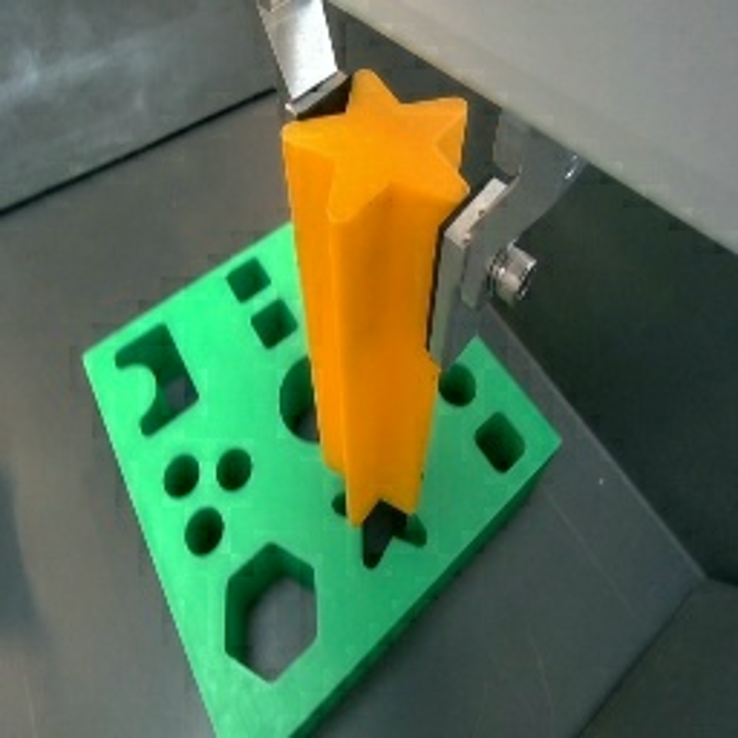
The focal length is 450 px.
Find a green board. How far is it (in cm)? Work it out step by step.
Location: (206, 399)
Opposite edges: (133, 323), (416, 607)
Size in the image = √((416 - 133)² + (607 - 323)²) = 401 px
Real size ≈ 23.7 cm
Distance from the camera = focal length × real size / size in the image = 450 × 23.7 / 401 = 26.6 cm
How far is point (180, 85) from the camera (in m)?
0.484
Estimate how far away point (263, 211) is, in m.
0.439
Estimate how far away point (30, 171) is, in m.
0.439
